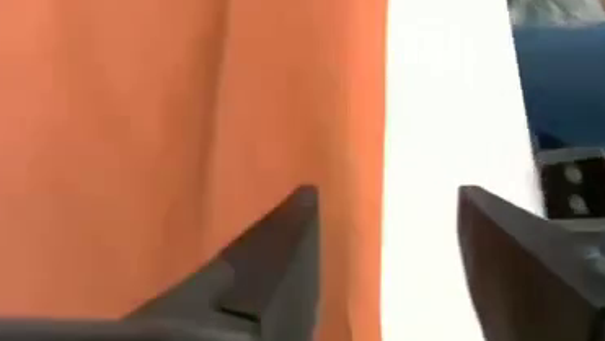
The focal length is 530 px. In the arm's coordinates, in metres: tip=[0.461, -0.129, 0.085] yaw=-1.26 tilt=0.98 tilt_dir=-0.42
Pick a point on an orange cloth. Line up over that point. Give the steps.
Orange cloth: at (95, 57)
Going straight down, the gripper lands at: (195, 245)
Offset right in the picture ≈ -0.039 m
Offset up in the picture ≈ 0.048 m
Picture right, in the arm's axes = (cos(yaw), sin(yaw)) = (cos(-1.26), sin(-1.26)) = (0.306, -0.952)
Picture up, in the arm's axes = (-sin(yaw), cos(yaw)) = (0.952, 0.306)
Move = offset right * picture right + offset up * picture up = -0.039 * (0.306, -0.952) + 0.048 * (0.952, 0.306) = (0.034, 0.052) m
Goal = tip + move = (0.461, -0.129) + (0.034, 0.052) = (0.495, -0.077) m
Distance to move = sqrt(0.034^2 + 0.052^2) = 0.062 m
Lined up already (within 0.02 m)? 0.062 >= 0.02, so no
